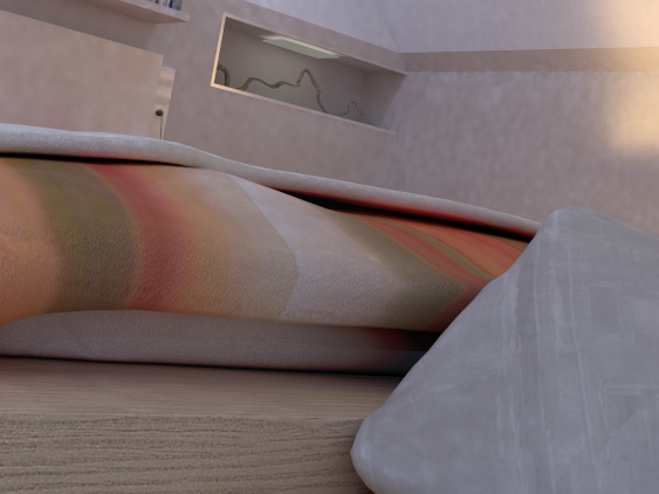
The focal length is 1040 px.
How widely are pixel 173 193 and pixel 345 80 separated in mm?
4270

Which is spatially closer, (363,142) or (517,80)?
(517,80)

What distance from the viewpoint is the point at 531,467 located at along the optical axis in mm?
612

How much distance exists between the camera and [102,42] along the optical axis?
3.67m

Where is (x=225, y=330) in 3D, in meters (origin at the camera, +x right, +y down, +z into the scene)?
(-0.07, 0.06, 0.74)

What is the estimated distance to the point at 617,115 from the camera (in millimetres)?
3838

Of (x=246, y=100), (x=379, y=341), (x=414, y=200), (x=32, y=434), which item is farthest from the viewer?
(x=246, y=100)

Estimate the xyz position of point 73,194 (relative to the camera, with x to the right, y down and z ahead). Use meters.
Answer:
(-0.16, -0.03, 0.65)

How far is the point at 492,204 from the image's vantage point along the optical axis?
4.26m

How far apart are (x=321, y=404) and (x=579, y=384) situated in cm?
17

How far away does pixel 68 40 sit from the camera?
359 centimetres

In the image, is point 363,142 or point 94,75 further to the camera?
point 363,142

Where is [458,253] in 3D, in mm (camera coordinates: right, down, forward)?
(108, 5, 868)

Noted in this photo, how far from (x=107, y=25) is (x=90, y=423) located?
3.43m

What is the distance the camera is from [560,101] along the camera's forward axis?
4048 millimetres

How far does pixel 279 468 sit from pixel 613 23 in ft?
11.2

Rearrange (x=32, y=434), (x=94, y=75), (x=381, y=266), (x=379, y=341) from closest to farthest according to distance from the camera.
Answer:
(x=32, y=434)
(x=381, y=266)
(x=379, y=341)
(x=94, y=75)

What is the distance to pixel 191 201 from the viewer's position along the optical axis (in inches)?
27.9

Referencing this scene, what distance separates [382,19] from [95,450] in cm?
423

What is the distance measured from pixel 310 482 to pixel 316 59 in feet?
14.0

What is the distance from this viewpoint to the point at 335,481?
0.65 metres

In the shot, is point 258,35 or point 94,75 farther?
point 258,35

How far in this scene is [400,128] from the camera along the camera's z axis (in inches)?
186
